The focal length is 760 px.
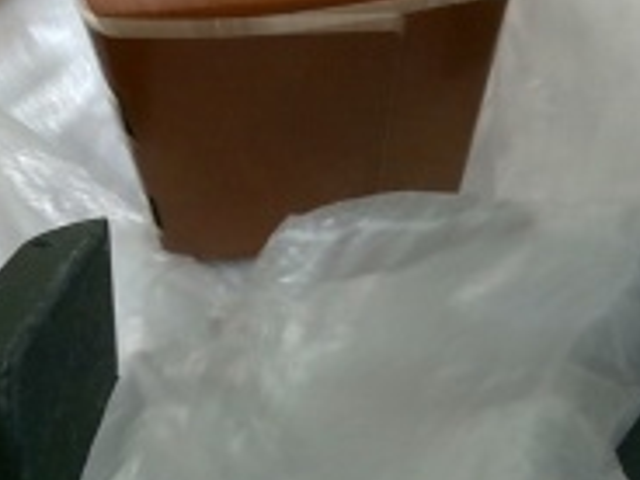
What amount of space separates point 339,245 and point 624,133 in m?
0.069

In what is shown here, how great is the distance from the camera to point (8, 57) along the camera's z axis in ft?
0.485

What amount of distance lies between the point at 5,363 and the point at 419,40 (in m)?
0.059

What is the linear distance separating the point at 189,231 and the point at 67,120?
5.4 cm

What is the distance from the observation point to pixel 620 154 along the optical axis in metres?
0.134

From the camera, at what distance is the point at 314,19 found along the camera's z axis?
0.086 metres

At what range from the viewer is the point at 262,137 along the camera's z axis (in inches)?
4.03

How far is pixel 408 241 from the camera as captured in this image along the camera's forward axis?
0.306 ft

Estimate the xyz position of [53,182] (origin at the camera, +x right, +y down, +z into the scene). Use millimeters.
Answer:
(-47, -10, 130)

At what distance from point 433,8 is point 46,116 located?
0.083 m

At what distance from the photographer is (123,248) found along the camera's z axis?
10.8 centimetres

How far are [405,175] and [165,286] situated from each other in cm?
3.7

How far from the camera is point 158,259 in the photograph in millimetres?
107

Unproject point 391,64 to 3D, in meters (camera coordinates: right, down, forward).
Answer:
(0.009, -0.022, 0.093)

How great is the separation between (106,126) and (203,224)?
5.1 cm

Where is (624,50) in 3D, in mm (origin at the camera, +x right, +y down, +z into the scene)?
(58, -36, 147)

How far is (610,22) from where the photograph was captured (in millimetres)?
151

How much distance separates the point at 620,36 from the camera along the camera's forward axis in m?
0.149
